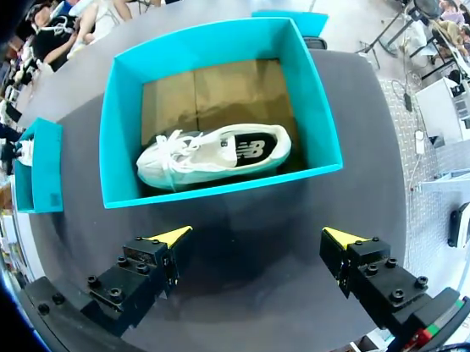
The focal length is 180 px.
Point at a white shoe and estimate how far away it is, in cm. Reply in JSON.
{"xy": [215, 152], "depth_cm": 26.2}
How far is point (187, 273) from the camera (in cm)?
33.0
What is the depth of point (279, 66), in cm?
38.3
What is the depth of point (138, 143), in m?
0.331
